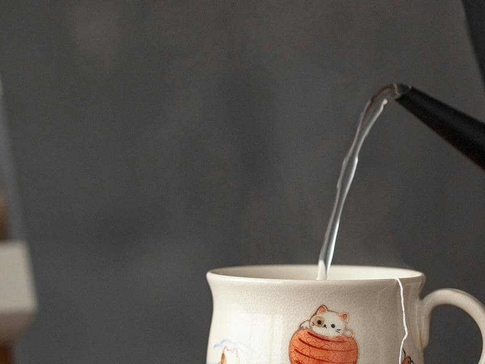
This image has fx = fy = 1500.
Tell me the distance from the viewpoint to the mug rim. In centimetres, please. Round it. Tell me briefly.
66 centimeters.
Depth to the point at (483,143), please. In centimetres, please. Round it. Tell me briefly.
Roughly 61 centimeters from the viewpoint.
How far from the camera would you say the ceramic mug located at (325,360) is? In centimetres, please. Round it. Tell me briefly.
The depth is 58 centimeters.
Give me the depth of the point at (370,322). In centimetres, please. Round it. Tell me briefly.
59 centimeters or so.
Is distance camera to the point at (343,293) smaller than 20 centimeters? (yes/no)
no
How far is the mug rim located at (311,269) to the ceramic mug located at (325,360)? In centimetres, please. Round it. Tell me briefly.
About 8 centimeters.
